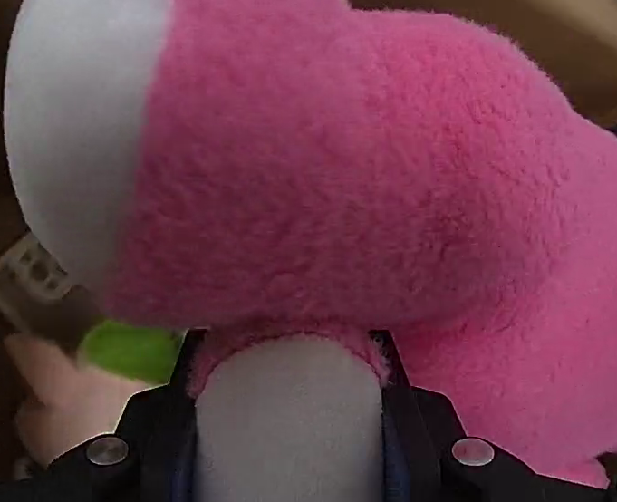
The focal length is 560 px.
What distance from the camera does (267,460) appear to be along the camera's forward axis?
3.47 inches

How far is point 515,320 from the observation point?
0.133 metres

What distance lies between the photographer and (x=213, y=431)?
91mm

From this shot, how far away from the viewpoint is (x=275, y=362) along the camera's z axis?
97 millimetres

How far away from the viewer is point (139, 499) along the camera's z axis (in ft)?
0.248

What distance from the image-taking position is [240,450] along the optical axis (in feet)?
0.292

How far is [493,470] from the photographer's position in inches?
3.07

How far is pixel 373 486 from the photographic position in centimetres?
9.2
